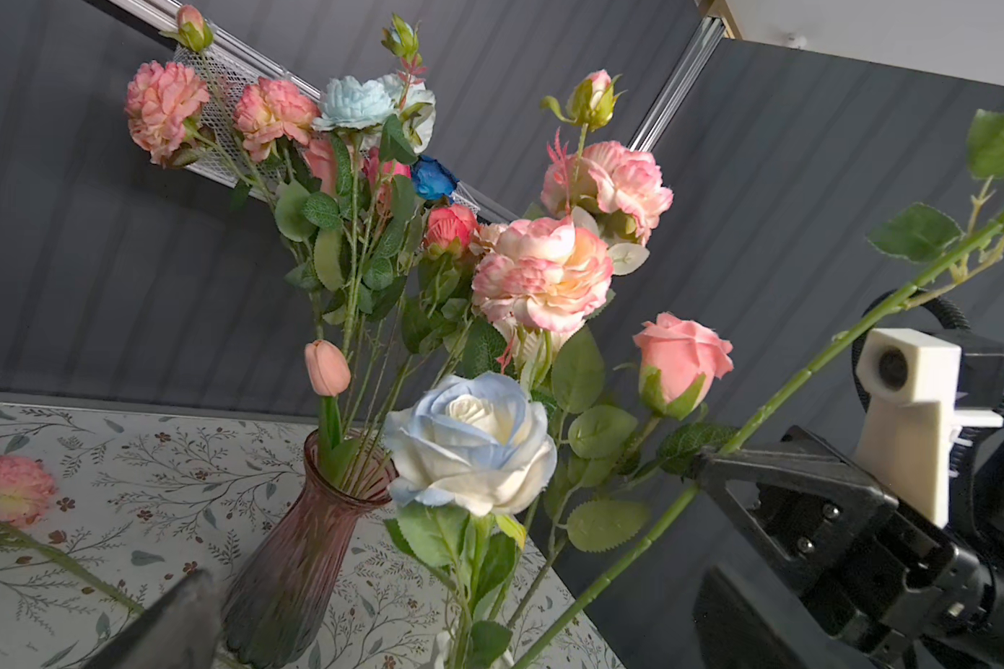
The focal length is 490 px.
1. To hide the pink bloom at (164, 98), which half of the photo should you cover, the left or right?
left
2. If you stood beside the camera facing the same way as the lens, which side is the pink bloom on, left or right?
left
